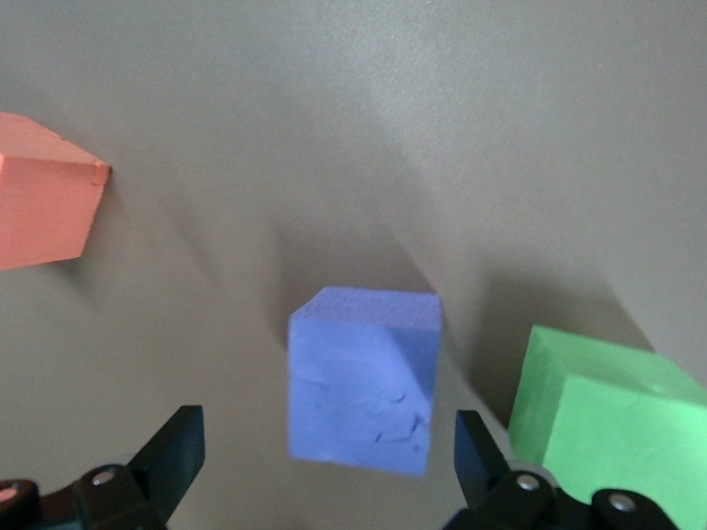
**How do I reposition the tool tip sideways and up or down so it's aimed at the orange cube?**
left 14.1 cm; up 9.2 cm

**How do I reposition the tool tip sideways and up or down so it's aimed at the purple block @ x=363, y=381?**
right 1.3 cm; up 1.7 cm

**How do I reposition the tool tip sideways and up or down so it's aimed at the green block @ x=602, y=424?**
right 10.1 cm; up 0.6 cm

